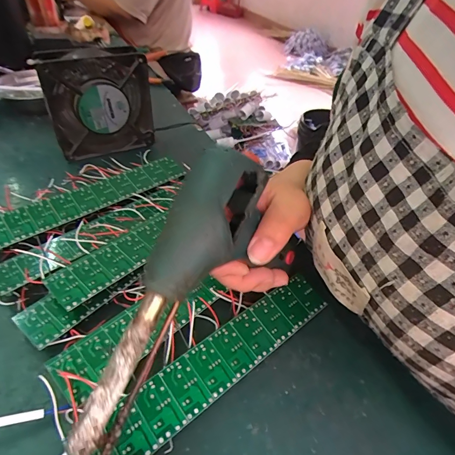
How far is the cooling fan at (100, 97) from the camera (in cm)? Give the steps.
Edges: (44, 102), (151, 102)
Real span ≈ 13.2 cm
Span in pixels = 151 - 44 = 107 px
Focal length ≈ 330 px
Distance = focal length * real span / span in pixels = 330 * 13.2 / 107 = 40.7 cm
